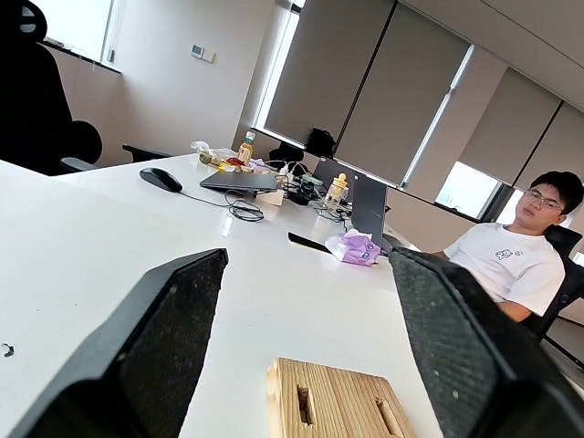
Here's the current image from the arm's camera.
In the real scene, the tissue pack seen at (351, 248) and the spot at (501, 264) are separated by 0.870 m, point to point.
The camera sees the spot at (518, 272) at a depth of 1.144 m.
The depth offset of the tissue pack seen at (351, 248) relative to the spot at (67, 264) is 0.407 m.
Along the camera's viewing axis, the spot at (334, 221) is 1.156 m out.
For the spot at (501, 264) versus the spot at (28, 304), closer to the camera is the spot at (28, 304).
When the spot at (17, 300) and the spot at (532, 244) are compared by distance to the camera, the closer is the spot at (17, 300).
